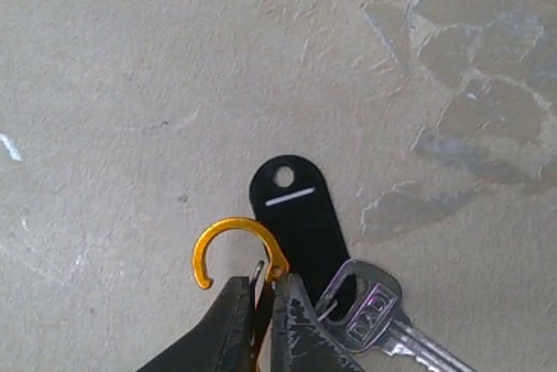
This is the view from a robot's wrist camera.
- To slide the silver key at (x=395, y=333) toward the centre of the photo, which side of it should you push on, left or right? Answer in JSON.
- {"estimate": "right"}
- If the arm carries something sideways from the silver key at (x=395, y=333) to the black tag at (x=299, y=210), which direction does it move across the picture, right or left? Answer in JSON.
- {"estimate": "left"}
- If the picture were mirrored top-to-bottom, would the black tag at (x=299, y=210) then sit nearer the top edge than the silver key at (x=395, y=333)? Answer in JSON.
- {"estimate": "no"}
